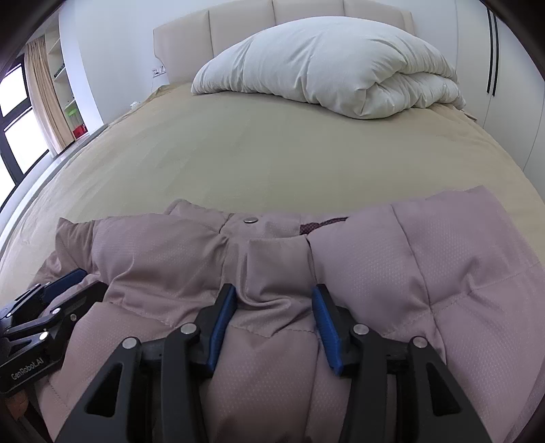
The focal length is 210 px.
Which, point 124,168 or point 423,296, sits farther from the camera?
point 124,168

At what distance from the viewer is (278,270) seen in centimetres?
11.4

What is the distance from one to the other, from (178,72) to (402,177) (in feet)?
5.595

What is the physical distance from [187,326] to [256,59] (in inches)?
23.48

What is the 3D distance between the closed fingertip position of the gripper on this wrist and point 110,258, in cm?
13.3

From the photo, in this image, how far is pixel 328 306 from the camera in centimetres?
9.3

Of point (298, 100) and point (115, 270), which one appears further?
point (298, 100)

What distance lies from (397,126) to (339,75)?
14.9cm

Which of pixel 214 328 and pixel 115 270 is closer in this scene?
pixel 214 328

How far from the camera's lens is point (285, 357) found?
8.2cm

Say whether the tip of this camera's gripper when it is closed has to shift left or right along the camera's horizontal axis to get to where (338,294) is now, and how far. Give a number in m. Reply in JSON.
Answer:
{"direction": "right", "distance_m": 0.034}

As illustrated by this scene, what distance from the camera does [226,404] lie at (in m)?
0.060

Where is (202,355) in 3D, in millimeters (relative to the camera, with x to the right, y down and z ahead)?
(-26, 44, 65)

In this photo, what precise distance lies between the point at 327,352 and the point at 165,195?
0.822 ft

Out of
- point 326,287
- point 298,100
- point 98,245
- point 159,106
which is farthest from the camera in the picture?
point 159,106

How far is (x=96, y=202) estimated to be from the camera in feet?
0.870

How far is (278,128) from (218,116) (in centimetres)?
19.6

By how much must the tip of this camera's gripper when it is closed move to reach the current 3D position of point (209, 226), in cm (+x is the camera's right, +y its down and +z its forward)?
(-4.6, -4.4, 1.7)

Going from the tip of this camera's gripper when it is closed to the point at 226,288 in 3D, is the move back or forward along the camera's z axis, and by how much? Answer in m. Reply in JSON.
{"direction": "back", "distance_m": 0.021}

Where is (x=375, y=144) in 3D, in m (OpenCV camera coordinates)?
(0.157, -0.141, 0.269)

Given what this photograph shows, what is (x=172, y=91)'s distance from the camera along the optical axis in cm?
101.0

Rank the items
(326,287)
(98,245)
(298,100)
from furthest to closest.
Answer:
(298,100) → (98,245) → (326,287)

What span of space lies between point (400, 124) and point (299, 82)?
0.232 metres

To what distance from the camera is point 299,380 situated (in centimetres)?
7.4

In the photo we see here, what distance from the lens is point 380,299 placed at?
0.094m

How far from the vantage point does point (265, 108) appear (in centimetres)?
42.2

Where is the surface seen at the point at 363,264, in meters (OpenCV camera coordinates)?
(0.048, 0.015, 0.103)
